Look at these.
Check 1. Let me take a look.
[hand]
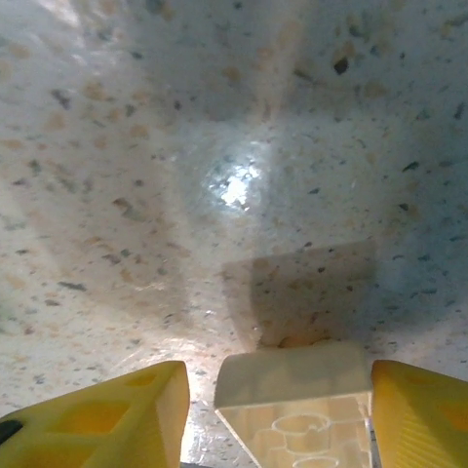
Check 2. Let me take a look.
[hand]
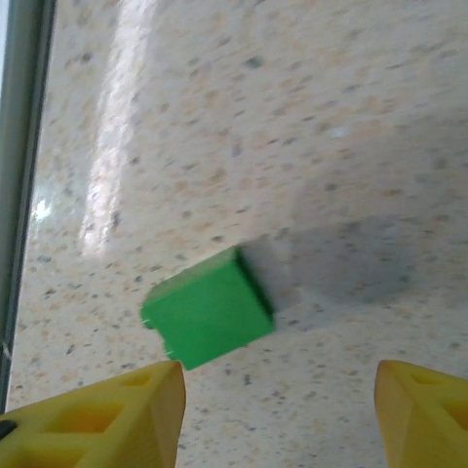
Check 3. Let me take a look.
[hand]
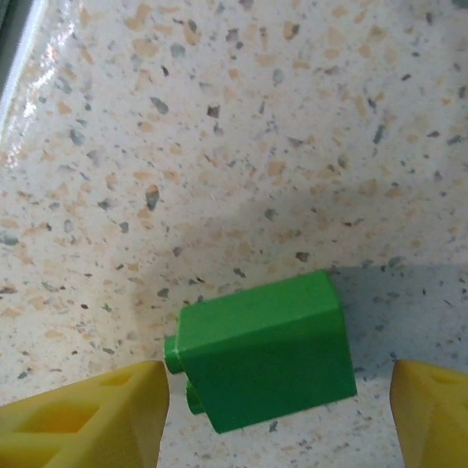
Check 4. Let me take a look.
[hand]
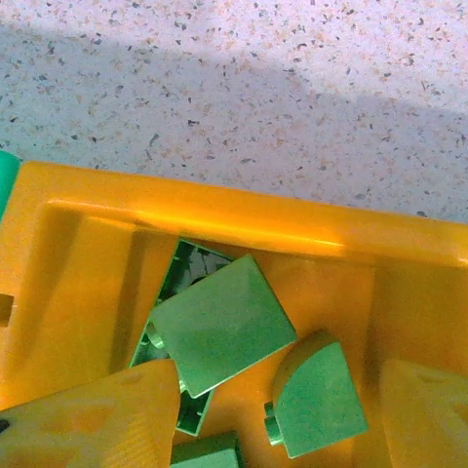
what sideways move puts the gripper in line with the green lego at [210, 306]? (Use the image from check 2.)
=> It comes to 24 mm to the left.
